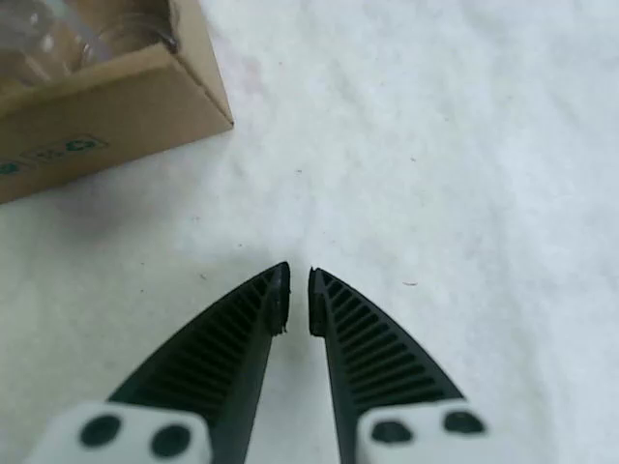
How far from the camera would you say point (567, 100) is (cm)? 18.6 centimeters.
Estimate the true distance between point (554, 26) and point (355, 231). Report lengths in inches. It's about 4.9 inches.
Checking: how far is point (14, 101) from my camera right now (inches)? Roughly 4.8 inches from the viewpoint.
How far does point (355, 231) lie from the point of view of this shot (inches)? It's about 7.3 inches away.
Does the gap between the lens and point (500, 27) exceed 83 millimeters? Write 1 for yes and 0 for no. 1
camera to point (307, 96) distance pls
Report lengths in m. Depth: 0.193 meters.
